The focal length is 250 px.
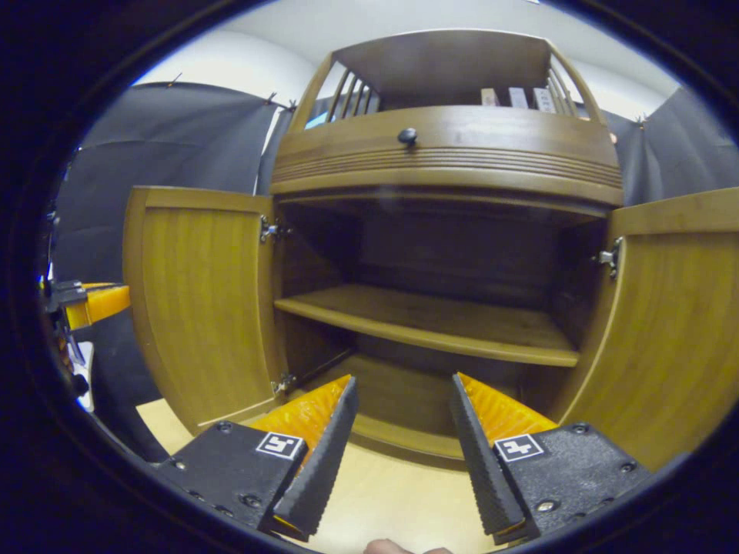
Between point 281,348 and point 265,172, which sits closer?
point 281,348

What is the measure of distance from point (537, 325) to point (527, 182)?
296mm

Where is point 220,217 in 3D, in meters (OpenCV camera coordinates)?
(-0.242, -0.107, 0.334)

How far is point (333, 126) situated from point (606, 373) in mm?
546

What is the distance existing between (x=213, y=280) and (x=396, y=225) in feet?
1.485

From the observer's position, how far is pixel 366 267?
669 millimetres

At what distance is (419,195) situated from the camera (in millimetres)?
294

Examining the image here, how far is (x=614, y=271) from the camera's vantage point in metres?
0.169

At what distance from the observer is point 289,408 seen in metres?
0.104

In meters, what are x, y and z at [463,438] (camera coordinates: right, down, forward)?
(0.041, 0.087, 0.087)

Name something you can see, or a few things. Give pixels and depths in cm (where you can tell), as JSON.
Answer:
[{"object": "dark knob", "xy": [408, 136], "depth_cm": 26.6}, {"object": "pale floor", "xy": [389, 493]}, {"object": "wooden shoe cabinet", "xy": [450, 154], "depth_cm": 25.8}]

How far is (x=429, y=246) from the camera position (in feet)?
1.932

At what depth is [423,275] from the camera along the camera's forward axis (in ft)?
1.978

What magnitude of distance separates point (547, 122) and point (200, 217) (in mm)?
508

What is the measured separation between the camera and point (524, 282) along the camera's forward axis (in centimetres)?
49.8

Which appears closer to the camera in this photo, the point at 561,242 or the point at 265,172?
the point at 561,242

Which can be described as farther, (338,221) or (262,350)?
(338,221)

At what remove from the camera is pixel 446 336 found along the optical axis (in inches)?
12.86
